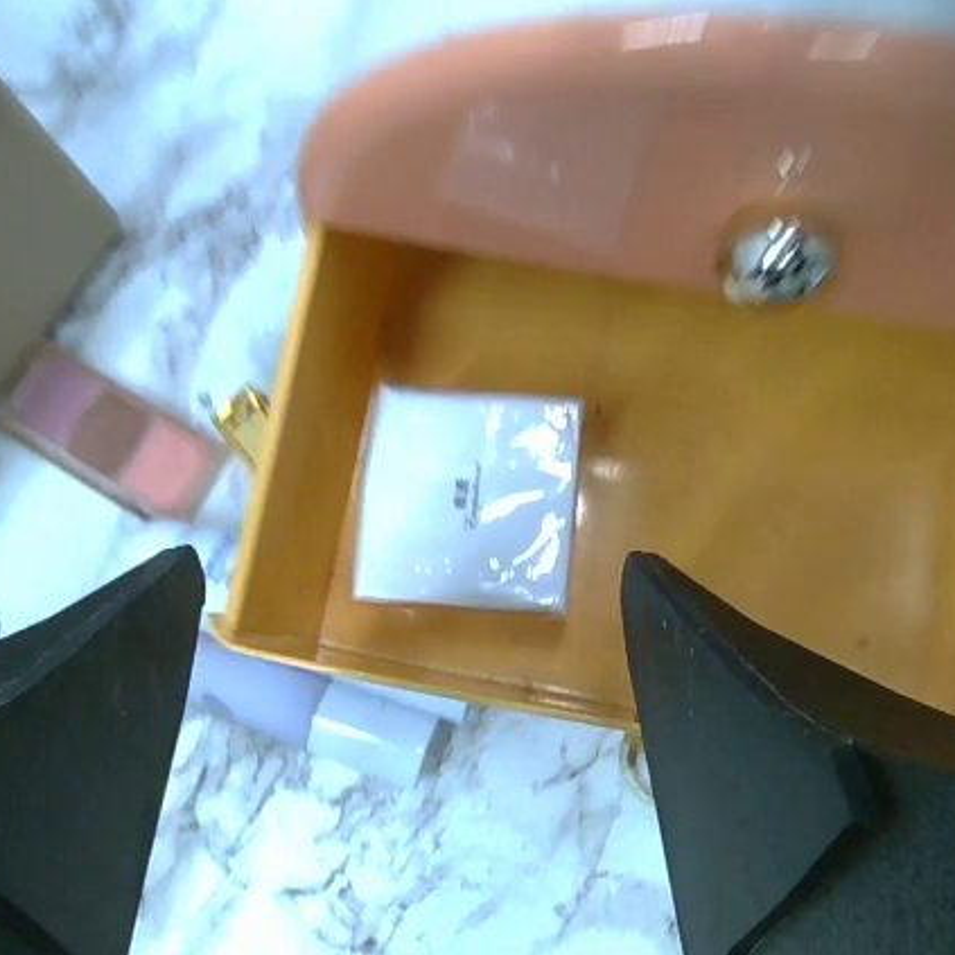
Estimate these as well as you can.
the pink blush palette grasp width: 1.8 inches.
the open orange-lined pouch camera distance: 10.5 inches.
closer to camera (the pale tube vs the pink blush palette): The pale tube.
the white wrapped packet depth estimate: 9.0 inches.
